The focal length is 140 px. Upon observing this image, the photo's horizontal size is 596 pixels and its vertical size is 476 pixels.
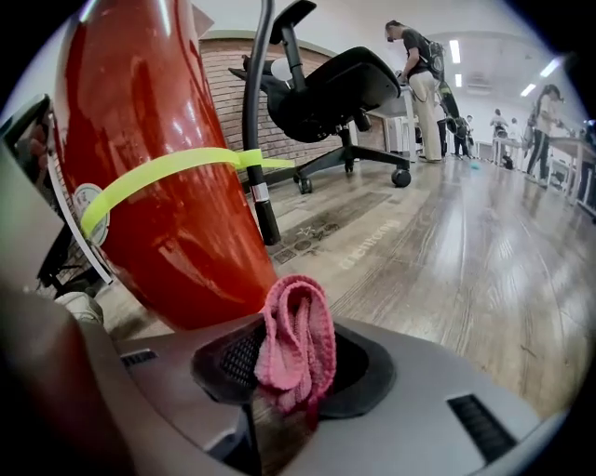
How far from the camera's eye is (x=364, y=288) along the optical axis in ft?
0.465

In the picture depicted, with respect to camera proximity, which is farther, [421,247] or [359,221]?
[359,221]

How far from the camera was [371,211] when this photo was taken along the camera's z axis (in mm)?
294

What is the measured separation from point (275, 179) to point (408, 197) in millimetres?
1005

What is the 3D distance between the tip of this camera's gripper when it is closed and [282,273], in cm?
8.8

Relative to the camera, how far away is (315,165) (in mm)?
532

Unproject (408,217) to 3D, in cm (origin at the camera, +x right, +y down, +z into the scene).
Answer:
(22.8, -5.3, 24.0)

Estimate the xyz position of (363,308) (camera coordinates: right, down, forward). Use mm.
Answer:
(66, 64, 123)

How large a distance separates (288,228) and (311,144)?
1260 millimetres

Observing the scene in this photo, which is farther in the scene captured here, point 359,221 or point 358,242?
point 359,221

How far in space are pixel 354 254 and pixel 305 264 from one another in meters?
0.071

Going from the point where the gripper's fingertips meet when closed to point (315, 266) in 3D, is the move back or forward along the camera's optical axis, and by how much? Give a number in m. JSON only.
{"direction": "forward", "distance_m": 0.085}

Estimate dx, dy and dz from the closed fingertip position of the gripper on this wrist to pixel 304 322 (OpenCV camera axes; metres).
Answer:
(0.013, 0.003, -0.015)

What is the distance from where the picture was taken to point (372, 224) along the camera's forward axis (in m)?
0.247

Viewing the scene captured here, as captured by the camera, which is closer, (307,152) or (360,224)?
(360,224)

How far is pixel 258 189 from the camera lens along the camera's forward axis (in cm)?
12.0

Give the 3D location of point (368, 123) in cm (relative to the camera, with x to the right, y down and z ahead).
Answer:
(31.4, -52.3, 46.3)

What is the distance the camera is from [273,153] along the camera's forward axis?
1032 millimetres

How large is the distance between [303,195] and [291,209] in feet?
0.486

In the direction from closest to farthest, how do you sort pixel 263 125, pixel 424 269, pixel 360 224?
pixel 424 269 < pixel 360 224 < pixel 263 125

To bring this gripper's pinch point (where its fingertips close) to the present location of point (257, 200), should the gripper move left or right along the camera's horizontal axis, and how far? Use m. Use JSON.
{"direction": "left", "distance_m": 0.029}

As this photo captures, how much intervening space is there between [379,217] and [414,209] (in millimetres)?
96

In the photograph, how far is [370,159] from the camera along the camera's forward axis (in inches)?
19.28

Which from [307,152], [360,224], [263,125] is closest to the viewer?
[360,224]

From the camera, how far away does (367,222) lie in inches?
10.10

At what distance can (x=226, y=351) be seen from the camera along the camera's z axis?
0.185 feet

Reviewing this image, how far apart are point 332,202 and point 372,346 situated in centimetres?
39.1
